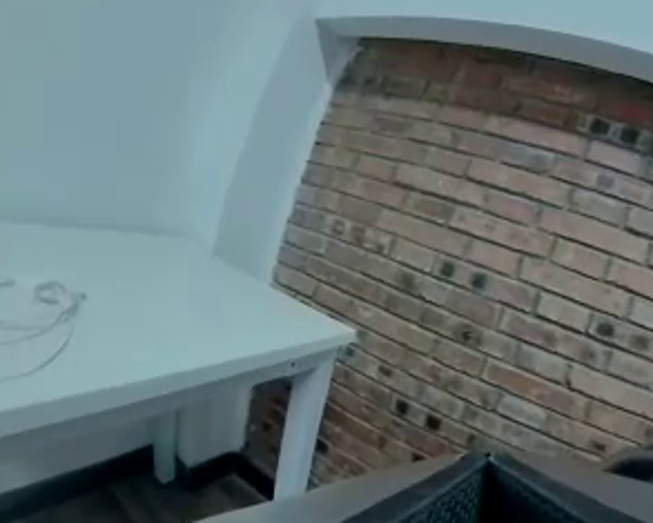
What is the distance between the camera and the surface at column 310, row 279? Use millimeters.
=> 958 millimeters.
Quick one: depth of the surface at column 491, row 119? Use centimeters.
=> 68.1 centimeters.
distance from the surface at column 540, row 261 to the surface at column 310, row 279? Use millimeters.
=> 599 millimeters.
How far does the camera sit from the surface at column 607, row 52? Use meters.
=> 0.434 meters.
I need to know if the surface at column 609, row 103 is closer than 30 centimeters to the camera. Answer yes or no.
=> No.
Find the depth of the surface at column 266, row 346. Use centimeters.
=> 48.0 centimeters.
